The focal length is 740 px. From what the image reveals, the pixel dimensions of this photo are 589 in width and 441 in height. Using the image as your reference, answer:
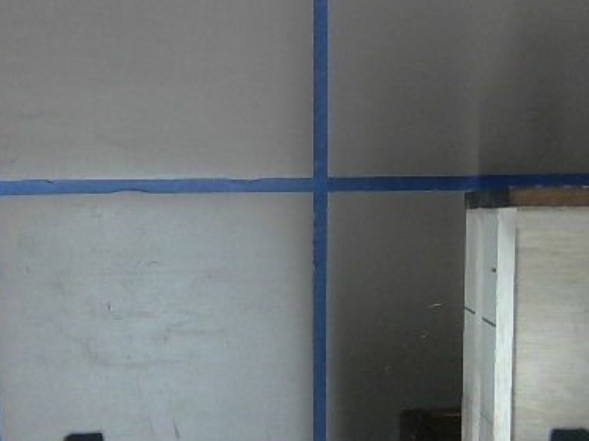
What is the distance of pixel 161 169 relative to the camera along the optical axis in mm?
508

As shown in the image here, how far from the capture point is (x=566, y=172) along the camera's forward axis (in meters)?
0.51

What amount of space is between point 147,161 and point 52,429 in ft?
0.68

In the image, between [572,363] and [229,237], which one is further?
[229,237]

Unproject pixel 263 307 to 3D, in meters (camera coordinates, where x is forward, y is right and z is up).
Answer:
(0.519, -0.022, -0.062)

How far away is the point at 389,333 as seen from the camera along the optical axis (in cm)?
52.2

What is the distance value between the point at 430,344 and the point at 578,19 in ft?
0.79

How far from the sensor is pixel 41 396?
0.52 metres

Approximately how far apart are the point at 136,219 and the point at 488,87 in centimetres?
25.8

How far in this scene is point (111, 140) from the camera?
506 millimetres

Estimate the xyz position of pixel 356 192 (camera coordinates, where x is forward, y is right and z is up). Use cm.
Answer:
(51.2, 4.3, 1.9)

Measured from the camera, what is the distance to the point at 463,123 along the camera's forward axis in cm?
50.9

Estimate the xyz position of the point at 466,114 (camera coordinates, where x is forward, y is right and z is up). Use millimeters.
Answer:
(508, 117, 72)

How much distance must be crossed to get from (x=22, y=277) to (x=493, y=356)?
1.070 feet

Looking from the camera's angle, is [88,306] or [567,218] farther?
[88,306]

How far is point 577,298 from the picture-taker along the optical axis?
397 millimetres

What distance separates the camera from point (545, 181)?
513mm

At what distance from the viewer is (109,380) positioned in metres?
0.52

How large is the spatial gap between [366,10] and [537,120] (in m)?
0.14

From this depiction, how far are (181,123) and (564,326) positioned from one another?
0.906 feet

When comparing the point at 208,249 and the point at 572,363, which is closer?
the point at 572,363
